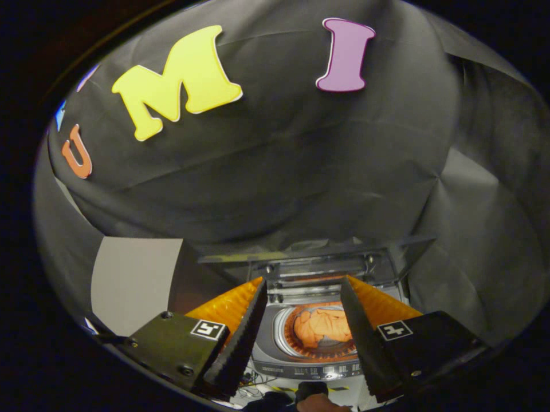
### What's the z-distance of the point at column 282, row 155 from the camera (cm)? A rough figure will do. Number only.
57

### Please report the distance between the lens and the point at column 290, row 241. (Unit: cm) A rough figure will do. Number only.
106

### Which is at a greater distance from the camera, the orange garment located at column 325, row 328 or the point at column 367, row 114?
orange garment located at column 325, row 328

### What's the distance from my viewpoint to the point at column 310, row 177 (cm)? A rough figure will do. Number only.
66

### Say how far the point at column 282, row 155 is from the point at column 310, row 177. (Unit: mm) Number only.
151

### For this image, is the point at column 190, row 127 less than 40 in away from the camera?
yes

